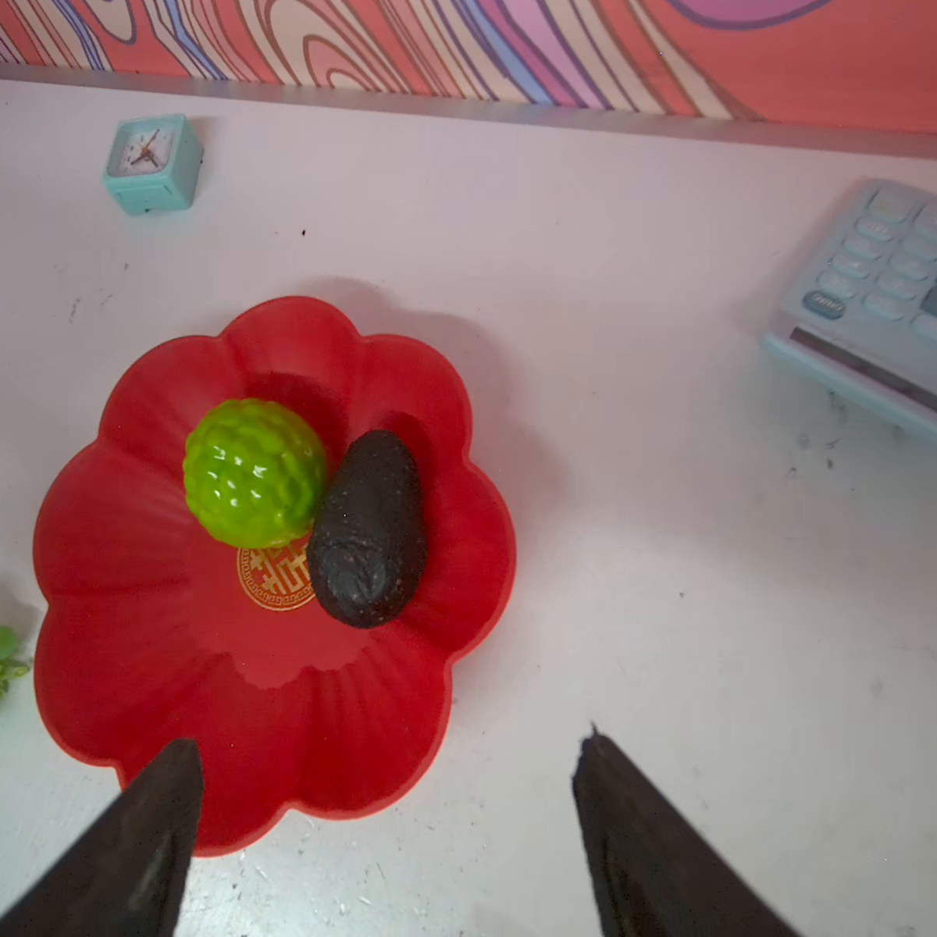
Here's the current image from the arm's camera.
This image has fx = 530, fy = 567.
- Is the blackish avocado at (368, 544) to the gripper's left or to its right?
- Left.
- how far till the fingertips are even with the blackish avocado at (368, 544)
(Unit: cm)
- 14.2 cm.
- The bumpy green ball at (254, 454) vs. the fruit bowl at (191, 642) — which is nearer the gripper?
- The bumpy green ball.
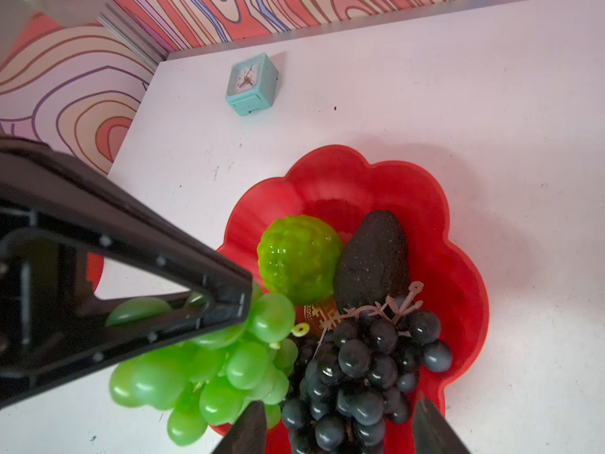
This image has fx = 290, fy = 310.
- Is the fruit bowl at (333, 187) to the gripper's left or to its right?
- Left.
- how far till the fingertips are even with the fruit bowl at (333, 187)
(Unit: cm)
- 21.9 cm.
